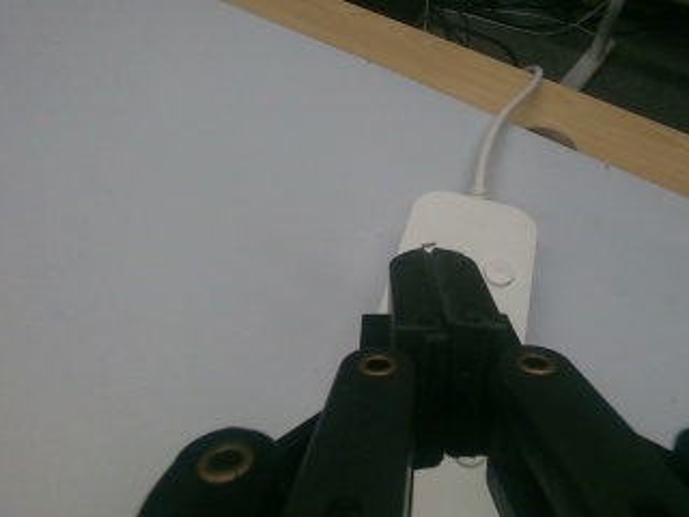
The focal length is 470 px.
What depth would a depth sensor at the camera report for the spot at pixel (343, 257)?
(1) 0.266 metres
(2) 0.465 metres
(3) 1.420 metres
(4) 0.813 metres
1
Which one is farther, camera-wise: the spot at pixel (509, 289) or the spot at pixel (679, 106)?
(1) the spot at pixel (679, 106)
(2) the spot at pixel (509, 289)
1
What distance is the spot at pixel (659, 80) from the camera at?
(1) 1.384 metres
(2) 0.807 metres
1
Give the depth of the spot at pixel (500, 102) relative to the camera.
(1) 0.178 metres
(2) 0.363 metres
2
